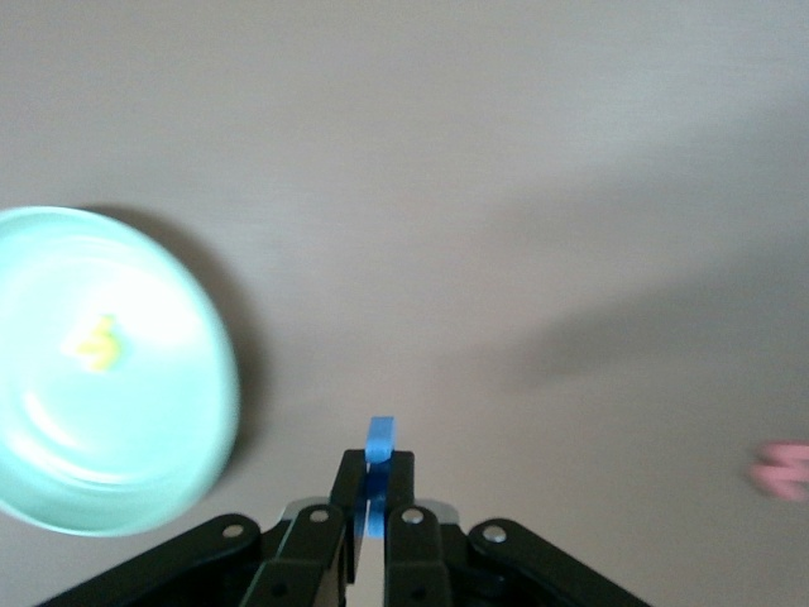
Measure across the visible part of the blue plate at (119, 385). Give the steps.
Real size ≈ 18.8 cm
Edges: (118, 223), (118, 534)
Size in the image = 534 - 223 = 311 px
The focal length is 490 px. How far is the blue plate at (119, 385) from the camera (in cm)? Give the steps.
Distance from the camera = focal length × real size / size in the image = 490 × 18.8 / 311 = 29.6 cm
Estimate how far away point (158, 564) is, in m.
0.097
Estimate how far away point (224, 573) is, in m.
0.103
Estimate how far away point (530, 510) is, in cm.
30.0
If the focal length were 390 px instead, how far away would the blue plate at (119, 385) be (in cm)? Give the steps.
Distance from the camera = focal length × real size / size in the image = 390 × 18.8 / 311 = 23.6 cm
